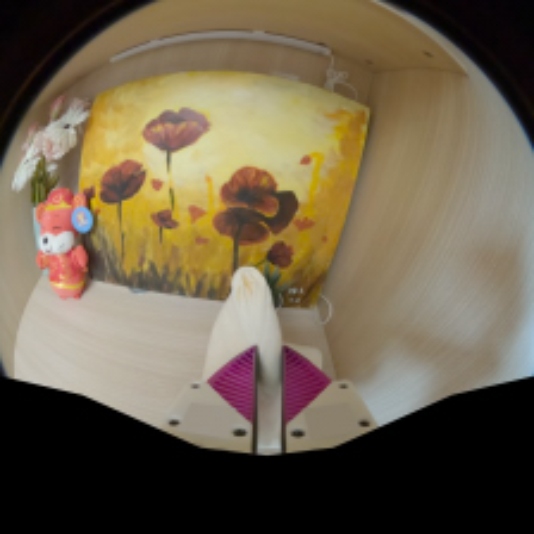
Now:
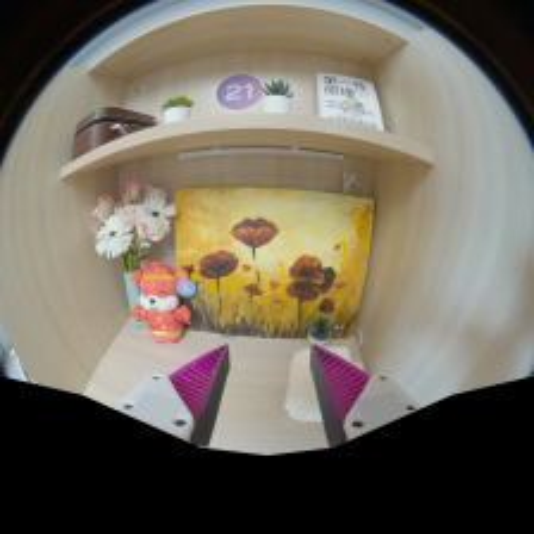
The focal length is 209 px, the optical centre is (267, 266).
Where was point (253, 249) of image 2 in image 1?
[169, 154]
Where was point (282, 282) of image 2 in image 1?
[208, 209]
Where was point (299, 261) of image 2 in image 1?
[238, 174]
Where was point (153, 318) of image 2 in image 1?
[51, 264]
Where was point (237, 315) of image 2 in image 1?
[144, 260]
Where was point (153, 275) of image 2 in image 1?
[50, 205]
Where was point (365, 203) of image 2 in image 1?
[357, 109]
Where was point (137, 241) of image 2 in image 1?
[44, 165]
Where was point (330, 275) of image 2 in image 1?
[289, 204]
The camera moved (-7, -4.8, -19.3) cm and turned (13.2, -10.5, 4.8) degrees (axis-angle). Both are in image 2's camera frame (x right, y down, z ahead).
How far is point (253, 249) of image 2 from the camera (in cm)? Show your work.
Same point in image 1: (169, 154)
Lens distortion: too large to triangulate
Estimated depth ≈ 48.9 cm
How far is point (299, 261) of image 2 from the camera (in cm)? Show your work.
Same point in image 1: (238, 174)
Lens distortion: too large to triangulate
Estimated depth ≈ 49.1 cm
